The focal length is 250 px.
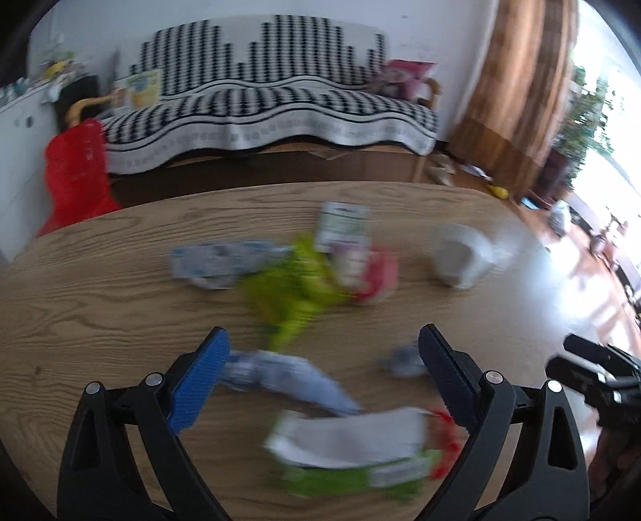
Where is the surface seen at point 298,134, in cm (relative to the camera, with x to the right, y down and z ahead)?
(-8.6, -46.1, 82.6)

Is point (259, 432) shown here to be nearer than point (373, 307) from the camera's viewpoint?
Yes

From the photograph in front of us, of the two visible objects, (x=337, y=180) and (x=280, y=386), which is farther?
(x=337, y=180)

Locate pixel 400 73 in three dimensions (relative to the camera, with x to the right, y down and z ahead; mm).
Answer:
(386, -919, 912)

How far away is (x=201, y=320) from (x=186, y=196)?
0.734 ft

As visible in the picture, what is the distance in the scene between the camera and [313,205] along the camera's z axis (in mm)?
348

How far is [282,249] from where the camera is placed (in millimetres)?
250

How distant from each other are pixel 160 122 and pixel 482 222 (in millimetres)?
1004

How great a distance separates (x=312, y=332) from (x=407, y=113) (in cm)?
104.1

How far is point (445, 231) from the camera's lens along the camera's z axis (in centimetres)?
25.4

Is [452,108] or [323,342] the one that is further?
[452,108]

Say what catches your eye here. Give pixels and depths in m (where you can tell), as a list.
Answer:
- pale blue crumpled wrapper (288, 378): 0.165 m
- white crumpled bag (461, 258): 0.235 m
- striped sofa (261, 108): 0.736 m
- yellow-green bag (292, 292): 0.185 m
- wooden desk (100, 288)
- white-and-green packet (352, 456): 0.120 m

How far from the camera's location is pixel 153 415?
4.8cm

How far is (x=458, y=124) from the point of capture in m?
1.712

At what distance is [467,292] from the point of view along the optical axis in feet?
0.879

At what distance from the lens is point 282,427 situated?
0.134 m

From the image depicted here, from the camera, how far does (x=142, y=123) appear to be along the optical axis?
0.614 metres

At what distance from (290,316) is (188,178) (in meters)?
1.183
